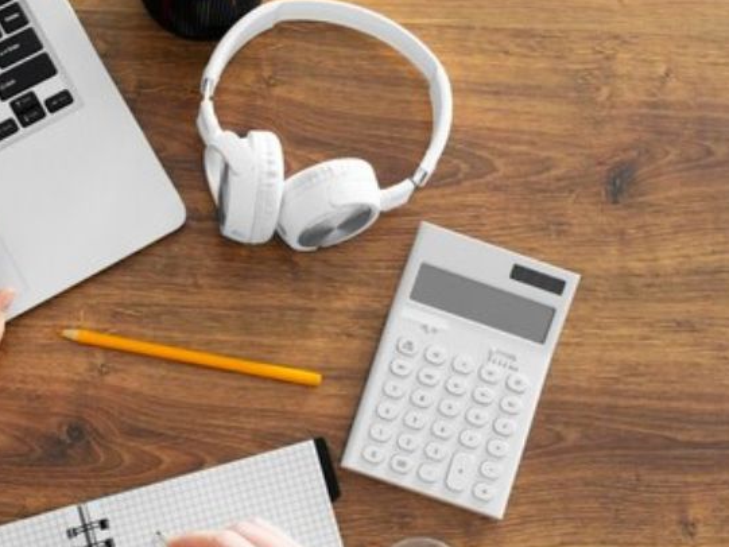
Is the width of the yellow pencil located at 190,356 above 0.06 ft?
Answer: Nope
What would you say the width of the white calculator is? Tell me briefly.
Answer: It measures about 0.4 ft.
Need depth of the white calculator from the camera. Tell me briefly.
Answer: The camera is 4.2 ft from the white calculator.
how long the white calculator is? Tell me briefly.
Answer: I make the white calculator about 0.5 ft.
